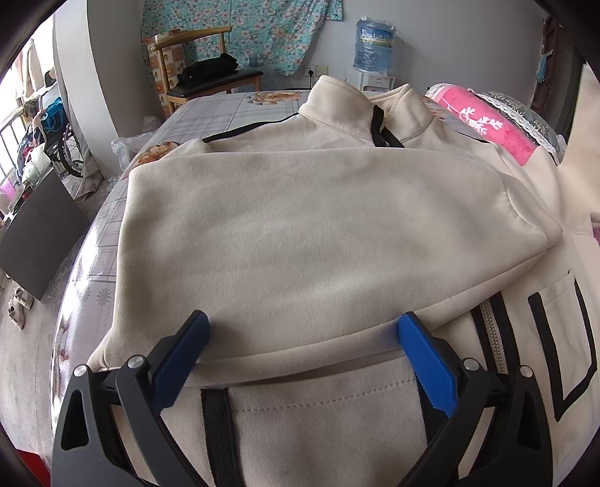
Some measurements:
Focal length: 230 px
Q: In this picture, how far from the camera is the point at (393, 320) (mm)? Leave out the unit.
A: 104
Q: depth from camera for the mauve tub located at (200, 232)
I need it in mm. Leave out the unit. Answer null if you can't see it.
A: null
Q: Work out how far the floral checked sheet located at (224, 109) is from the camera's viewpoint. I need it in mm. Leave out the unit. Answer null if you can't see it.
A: 318
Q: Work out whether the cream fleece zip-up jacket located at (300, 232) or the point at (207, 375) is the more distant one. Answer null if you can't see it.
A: cream fleece zip-up jacket located at (300, 232)
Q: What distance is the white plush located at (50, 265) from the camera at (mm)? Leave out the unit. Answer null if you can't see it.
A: null
